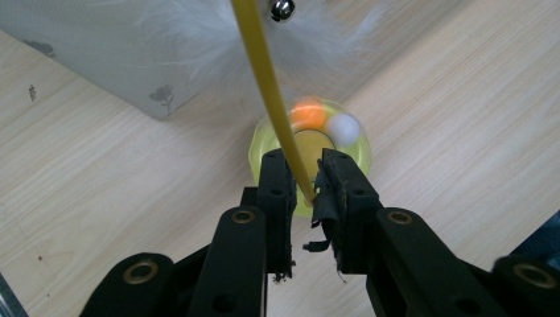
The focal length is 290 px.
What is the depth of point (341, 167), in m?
0.096
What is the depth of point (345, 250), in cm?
8.1
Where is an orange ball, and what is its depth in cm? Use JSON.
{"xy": [308, 114], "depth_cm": 18.8}
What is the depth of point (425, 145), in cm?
25.2
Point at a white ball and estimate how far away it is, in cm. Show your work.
Location: (342, 126)
Opposite edges: (335, 117), (353, 142)
Size in pixels = √((353 - 335)² + (142 - 117)²) = 31 px
Physical size ≈ 2.1 cm
Depth = focal length × physical size / size in pixels = 290 × 2.1 / 31 = 19.6 cm
